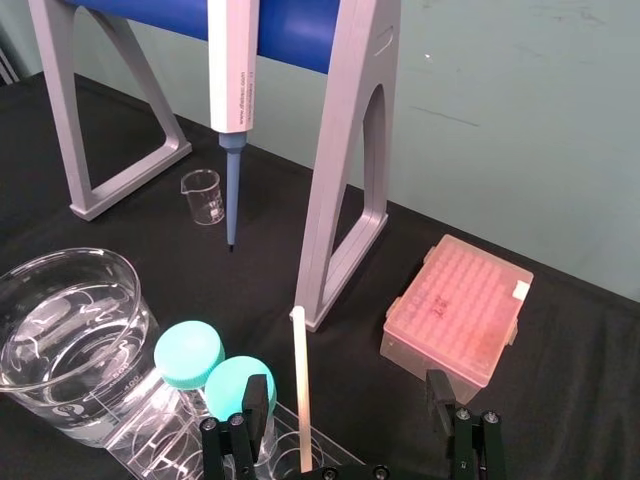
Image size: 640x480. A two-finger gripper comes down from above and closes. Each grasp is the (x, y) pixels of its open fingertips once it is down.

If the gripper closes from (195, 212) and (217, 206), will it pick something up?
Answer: No

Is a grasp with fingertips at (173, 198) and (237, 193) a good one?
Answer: Yes

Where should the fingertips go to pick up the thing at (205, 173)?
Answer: [[176, 208], [232, 196]]

